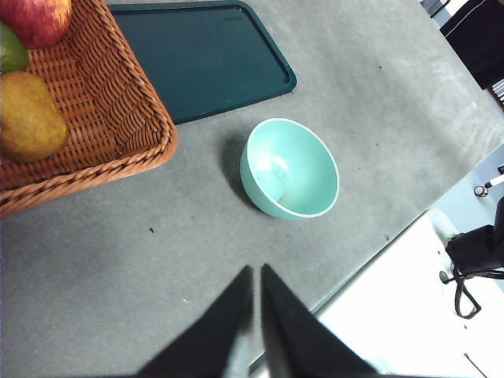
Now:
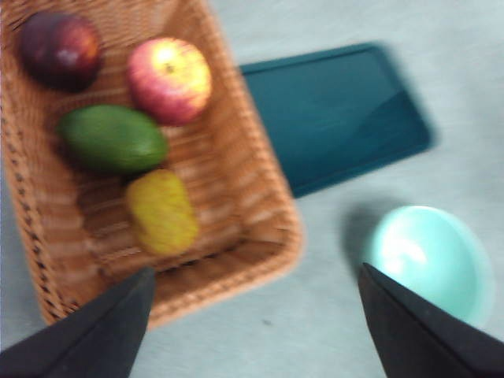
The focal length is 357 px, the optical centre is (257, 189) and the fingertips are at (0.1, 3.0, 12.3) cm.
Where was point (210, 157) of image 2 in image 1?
[78, 81]
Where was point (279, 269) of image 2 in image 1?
[154, 161]
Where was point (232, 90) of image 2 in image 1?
[95, 7]
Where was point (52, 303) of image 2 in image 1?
out of view
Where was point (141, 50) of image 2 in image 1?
out of view
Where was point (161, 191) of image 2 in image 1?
[21, 87]
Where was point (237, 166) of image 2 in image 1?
[105, 83]
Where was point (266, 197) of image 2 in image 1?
[137, 105]
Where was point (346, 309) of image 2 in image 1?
[226, 215]
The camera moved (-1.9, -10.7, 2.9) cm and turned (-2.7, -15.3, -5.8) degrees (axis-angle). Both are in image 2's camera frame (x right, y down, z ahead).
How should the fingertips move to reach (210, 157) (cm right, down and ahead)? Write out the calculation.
Same point in image 1: (78, 81)
Lens distortion: small
With the camera's turn undone = (78, 81) rotated by (2.7, 15.3, 5.8) degrees = (195, 61)
Shift in y = 61 - 157 = -96 px
Pixels from centre = 61 - 189 = -128 px
Depth = (focal length * move down - pixels from centre * move ahead) / shift = (357 * (-10.7) - (-128) * 2.9) / (-96) = (-3819.9 - (-371.2)) / (-96) = -3448.7 / (-96) = 35.9 cm
Right of the camera = (x - centre x) * depth / focal length = (210 - 257) * 35.9 / 357 = -4.7 cm
Down from the camera = (y - centre y) * depth / focal length = (157 - 189) * 35.9 / 357 = -3.2 cm
Offset = (right, down, depth) - fingertips = (-4.7, -3.2, 35.9) - (0.1, 3.0, 12.3) = (-4.8, -6.2, 23.6) cm
Would closing now pinch that exact spot? no
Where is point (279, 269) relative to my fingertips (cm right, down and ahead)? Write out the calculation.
Same point in image 1: (154, 161)
Lens distortion: small
With the camera's turn undone = (154, 161) rotated by (2.7, 15.3, 5.8) degrees = (256, 140)
Shift in y = 140 - 269 = -129 px
Pixels from centre = 140 - 189 = -49 px
Depth = (focal length * move down - pixels from centre * move ahead) / shift = (357 * (-10.7) - (-49) * 2.9) / (-129) = (-3819.9 - (-142.1)) / (-129) = -3677.8 / (-129) = 28.5 cm
Right of the camera = (x - centre x) * depth / focal length = (279 - 257) * 28.5 / 357 = 1.8 cm
Down from the camera = (y - centre y) * depth / focal length = (269 - 189) * 28.5 / 357 = 6.4 cm
Offset = (right, down, depth) - fingertips = (1.8, 6.4, 28.5) - (0.1, 3.0, 12.3) = (1.7, 3.4, 16.2) cm
Would closing now pinch that exact spot? no
